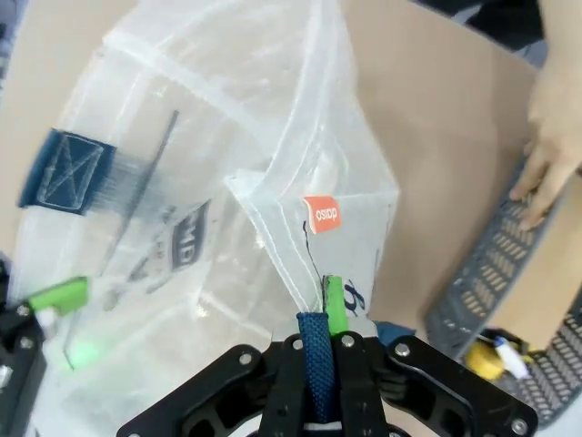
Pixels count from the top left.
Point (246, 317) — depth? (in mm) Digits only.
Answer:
393
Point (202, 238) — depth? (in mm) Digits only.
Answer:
390
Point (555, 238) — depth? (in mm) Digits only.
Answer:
346
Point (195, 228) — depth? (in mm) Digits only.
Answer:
388
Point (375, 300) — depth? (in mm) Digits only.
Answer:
404
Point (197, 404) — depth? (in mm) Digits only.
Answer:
80
